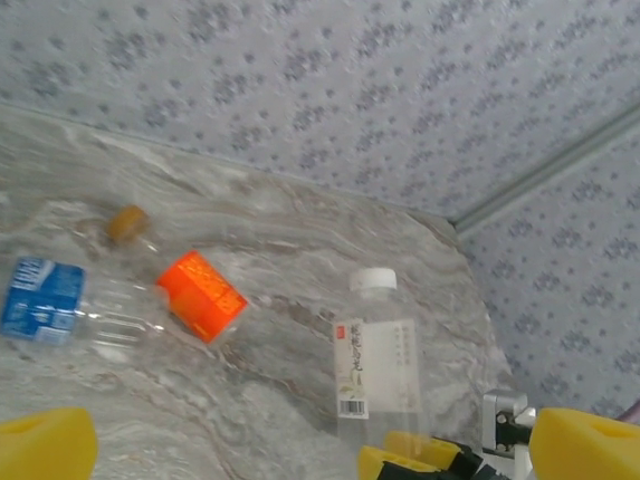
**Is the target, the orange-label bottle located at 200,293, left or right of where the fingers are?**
left

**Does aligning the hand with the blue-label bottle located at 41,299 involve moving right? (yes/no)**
no

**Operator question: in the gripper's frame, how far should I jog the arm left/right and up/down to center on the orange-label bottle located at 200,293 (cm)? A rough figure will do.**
left by 10cm, down by 13cm

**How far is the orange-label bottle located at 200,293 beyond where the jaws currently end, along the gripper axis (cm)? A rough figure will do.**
29cm

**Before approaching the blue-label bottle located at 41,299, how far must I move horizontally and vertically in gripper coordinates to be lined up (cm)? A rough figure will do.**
left by 20cm, down by 9cm

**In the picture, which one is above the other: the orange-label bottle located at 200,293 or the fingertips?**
the orange-label bottle located at 200,293

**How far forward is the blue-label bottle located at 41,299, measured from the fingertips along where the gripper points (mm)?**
206mm

